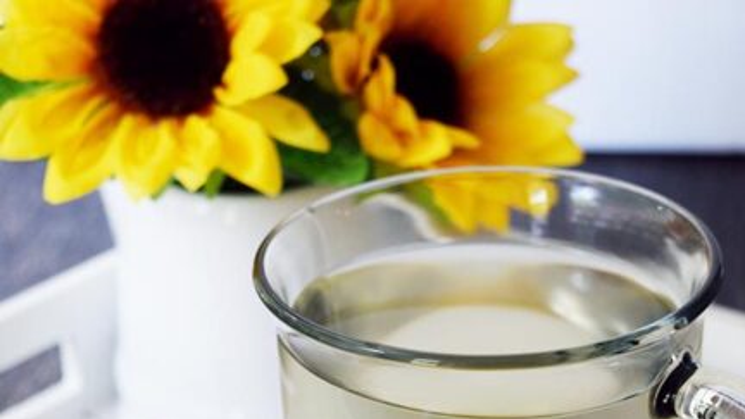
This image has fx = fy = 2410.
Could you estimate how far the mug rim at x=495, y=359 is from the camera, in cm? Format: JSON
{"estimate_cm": 46.0}
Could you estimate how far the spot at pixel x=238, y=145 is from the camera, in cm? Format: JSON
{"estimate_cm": 57.6}
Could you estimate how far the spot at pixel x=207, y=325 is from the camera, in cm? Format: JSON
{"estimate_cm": 63.9}
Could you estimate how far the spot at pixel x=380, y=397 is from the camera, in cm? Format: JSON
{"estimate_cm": 48.4}
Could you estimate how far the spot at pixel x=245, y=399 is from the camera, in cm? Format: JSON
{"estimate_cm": 64.4}
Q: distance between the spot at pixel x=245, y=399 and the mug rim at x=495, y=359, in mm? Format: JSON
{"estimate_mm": 195}
